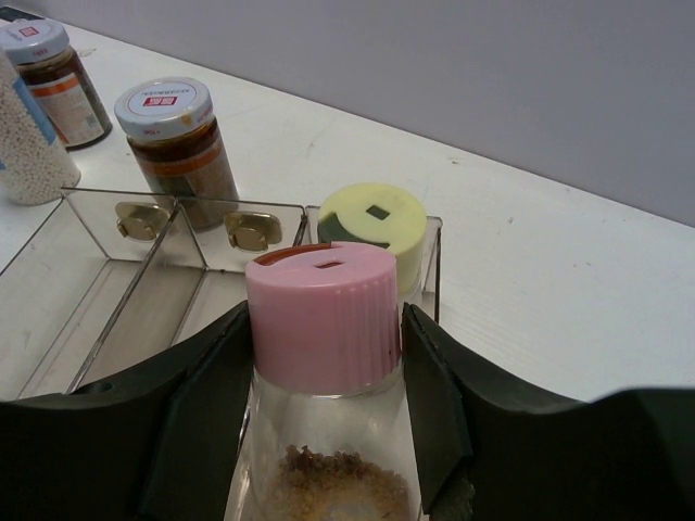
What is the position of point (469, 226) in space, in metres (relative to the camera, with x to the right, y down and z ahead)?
(0.095, -0.032, 0.331)

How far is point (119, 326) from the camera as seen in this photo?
0.699ft

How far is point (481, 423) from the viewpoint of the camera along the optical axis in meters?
0.065

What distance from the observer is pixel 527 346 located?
263 mm

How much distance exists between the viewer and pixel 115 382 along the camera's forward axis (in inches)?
3.12

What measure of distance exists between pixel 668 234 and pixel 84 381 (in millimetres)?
394

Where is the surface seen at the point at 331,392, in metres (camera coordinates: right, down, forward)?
(-0.004, 0.034, 0.115)

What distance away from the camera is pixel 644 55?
0.276m

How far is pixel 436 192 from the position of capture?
1.173ft

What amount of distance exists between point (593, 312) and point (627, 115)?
0.147 metres

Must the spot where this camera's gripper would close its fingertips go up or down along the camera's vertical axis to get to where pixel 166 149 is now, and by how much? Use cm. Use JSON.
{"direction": "up", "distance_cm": 9.3}

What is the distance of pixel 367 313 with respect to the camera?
0.375 feet

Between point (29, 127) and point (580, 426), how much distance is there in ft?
1.332

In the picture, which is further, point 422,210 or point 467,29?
point 467,29

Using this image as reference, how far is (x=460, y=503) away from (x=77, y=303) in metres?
0.297

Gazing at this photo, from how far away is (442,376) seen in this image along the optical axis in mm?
89

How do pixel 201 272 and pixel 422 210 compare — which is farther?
pixel 201 272

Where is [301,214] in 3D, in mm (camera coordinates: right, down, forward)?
(-27, -31, 252)

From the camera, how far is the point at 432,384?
0.325ft

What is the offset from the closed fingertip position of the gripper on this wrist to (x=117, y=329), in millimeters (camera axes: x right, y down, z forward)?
(-109, 15, 62)

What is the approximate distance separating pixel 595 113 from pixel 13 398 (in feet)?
1.421

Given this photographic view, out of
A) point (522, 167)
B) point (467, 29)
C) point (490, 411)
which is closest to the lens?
point (490, 411)

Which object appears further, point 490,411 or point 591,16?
point 591,16

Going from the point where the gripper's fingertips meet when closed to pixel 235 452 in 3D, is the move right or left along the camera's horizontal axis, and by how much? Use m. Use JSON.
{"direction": "left", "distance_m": 0.026}

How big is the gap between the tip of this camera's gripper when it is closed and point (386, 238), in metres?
0.042

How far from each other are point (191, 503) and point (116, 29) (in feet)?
2.174

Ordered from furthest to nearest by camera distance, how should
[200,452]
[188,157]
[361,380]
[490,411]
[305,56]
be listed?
[305,56]
[188,157]
[361,380]
[200,452]
[490,411]
